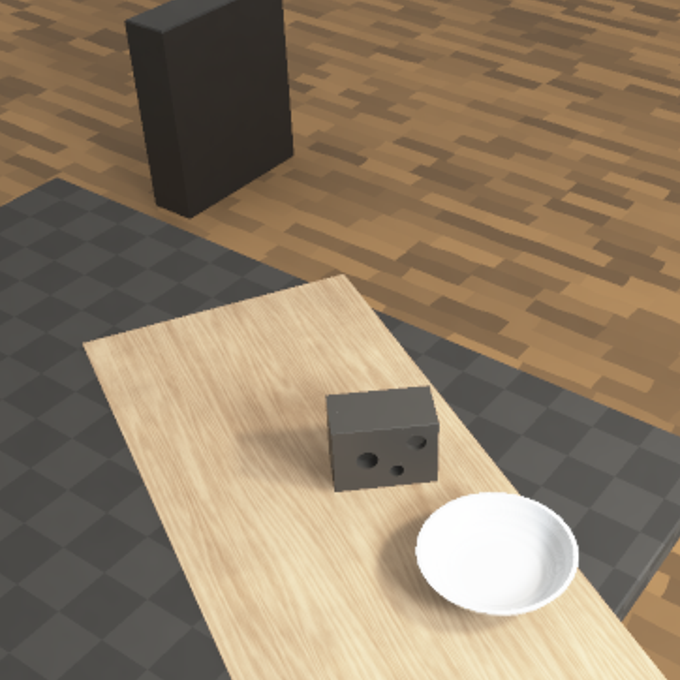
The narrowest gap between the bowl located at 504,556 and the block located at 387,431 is 1.9 inches.
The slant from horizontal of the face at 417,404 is 0°.
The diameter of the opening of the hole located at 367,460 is 0.7 inches.
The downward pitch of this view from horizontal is 37°.
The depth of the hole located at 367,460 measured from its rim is 0.4 inches.
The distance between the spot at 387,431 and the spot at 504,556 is 5.2 inches.
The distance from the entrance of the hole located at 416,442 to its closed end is 0.2 inches.
